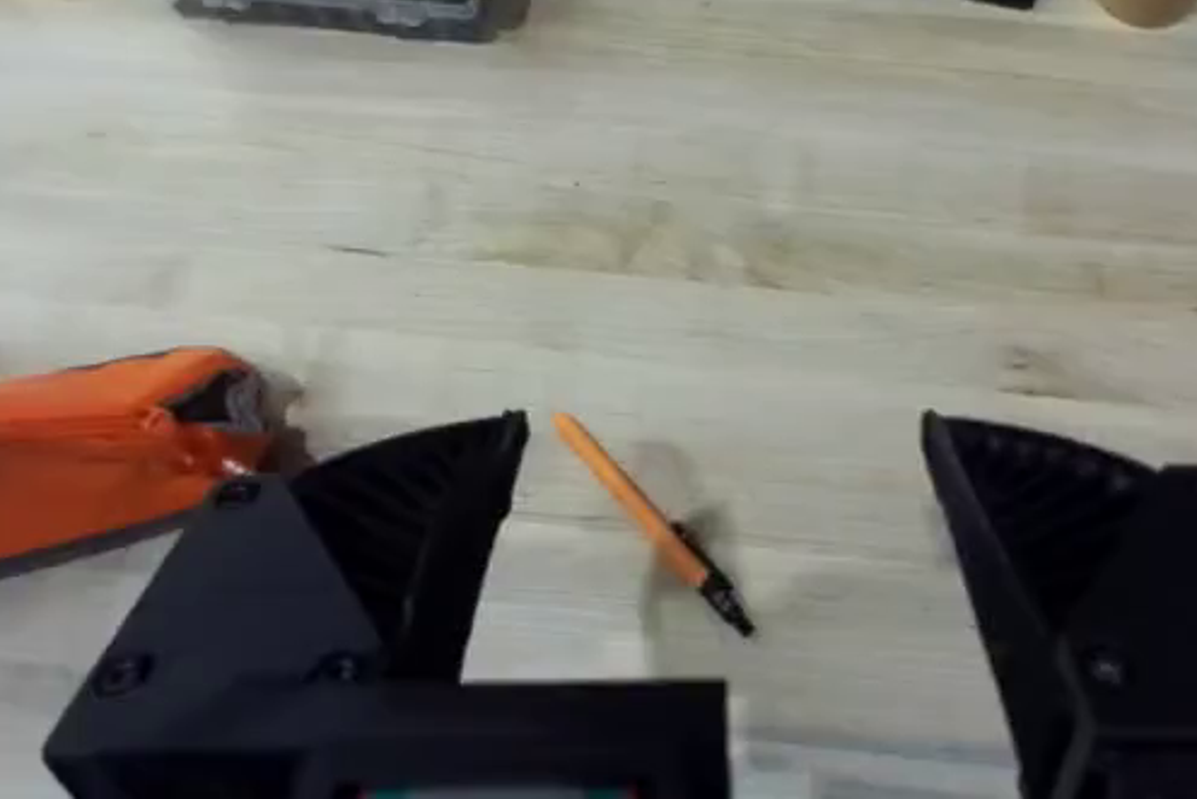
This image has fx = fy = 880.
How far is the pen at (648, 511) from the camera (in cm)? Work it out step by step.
Physical size ≈ 14.2 cm
Opposite edges: (569, 415), (750, 635)
Apparent size = sqrt((750 - 569)^2 + (635 - 415)^2) = 285 px
Depth = focal length * physical size / apparent size = 880 * 14.2 / 285 = 43.8 cm
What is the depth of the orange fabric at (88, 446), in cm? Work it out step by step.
Physical size ≈ 7.9 cm
Opposite edges: (72, 369), (107, 532)
Apparent size = sqrt((107 - 72)^2 + (532 - 369)^2) = 167 px
Depth = focal length * physical size / apparent size = 880 * 7.9 / 167 = 41.6 cm
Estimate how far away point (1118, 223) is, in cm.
48.5
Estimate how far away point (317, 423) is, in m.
0.461
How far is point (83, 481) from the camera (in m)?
0.399
